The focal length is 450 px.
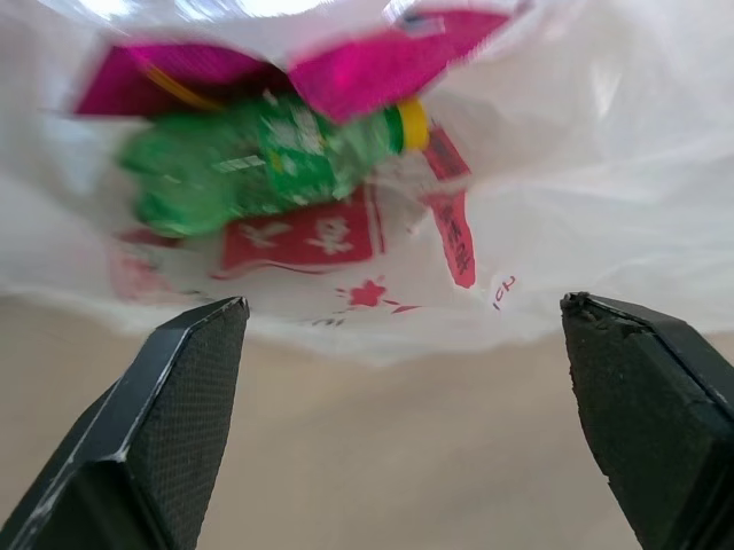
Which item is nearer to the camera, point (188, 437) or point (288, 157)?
point (188, 437)

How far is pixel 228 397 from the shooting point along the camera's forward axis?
0.297ft

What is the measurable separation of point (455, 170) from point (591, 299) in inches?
5.52

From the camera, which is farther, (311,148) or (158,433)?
(311,148)

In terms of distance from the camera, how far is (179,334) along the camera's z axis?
0.240 ft

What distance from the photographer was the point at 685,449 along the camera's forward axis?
0.202 feet

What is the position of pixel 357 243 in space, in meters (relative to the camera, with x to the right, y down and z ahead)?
(-0.002, -0.015, 0.213)

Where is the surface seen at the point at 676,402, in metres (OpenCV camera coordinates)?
(0.045, 0.018, 0.063)

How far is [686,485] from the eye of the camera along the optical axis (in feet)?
0.20

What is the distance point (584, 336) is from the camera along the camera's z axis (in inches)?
3.62

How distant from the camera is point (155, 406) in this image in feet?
0.20

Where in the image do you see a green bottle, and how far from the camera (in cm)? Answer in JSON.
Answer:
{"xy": [265, 160], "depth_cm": 17.7}

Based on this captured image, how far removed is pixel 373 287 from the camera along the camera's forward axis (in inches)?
8.01

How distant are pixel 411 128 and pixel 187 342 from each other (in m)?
0.14

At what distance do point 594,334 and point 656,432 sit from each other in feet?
0.08

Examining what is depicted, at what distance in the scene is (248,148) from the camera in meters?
0.18

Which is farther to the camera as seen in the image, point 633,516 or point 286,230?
point 286,230

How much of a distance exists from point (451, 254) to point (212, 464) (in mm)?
150
